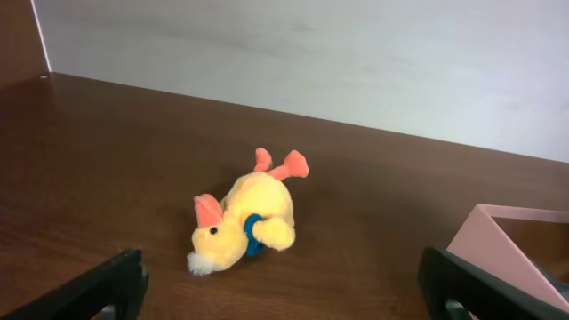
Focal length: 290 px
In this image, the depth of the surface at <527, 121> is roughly 581 millimetres.
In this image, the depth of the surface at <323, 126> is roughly 589 millimetres.
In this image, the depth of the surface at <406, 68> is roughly 557 millimetres.
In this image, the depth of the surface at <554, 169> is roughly 578 millimetres.
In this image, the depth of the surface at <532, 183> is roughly 512 millimetres.
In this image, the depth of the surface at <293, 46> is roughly 558 millimetres.
